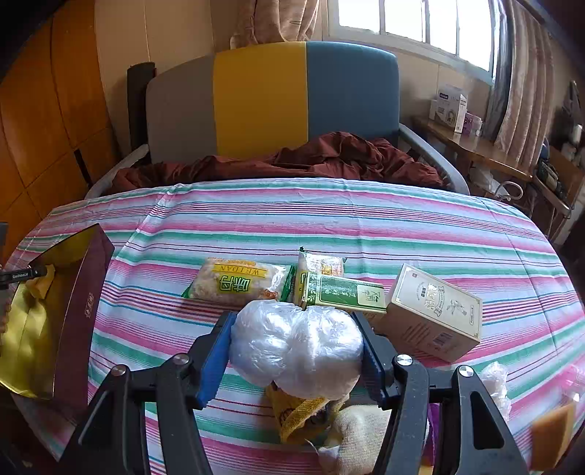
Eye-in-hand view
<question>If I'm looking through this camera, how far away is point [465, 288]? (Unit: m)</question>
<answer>around 0.222 m</answer>
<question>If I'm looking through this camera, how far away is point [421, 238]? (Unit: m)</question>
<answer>around 0.286 m</answer>
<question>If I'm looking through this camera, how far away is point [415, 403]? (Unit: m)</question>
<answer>around 0.049 m</answer>
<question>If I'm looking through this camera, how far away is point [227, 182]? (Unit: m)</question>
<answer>around 0.400 m</answer>
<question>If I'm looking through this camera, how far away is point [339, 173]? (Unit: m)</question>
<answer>around 0.487 m</answer>
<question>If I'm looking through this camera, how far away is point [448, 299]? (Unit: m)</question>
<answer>around 0.161 m</answer>
